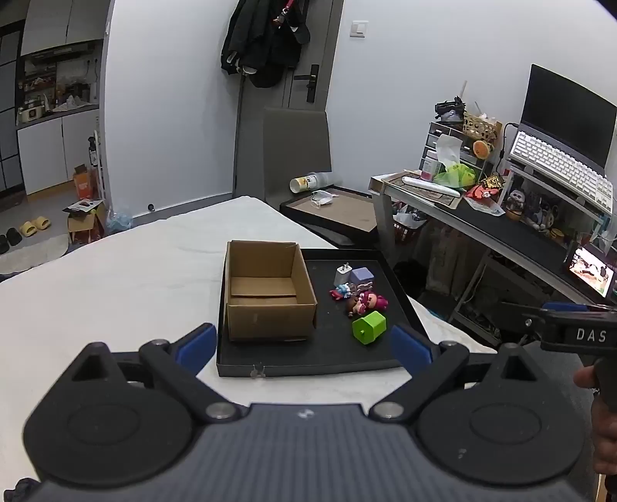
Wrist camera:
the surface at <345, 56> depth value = 111.3 centimetres
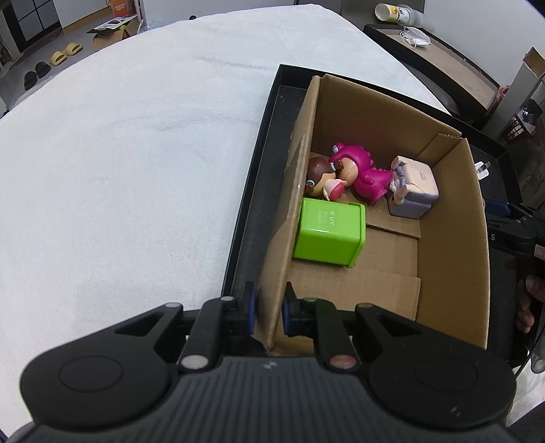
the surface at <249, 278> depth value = 21.6 centimetres
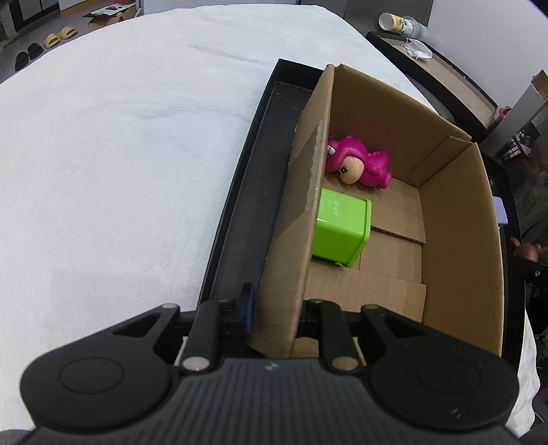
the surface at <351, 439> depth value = 3.5 centimetres
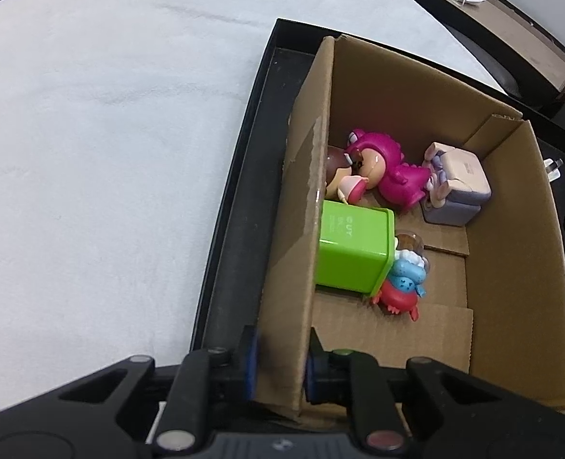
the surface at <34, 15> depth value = 31.6 centimetres
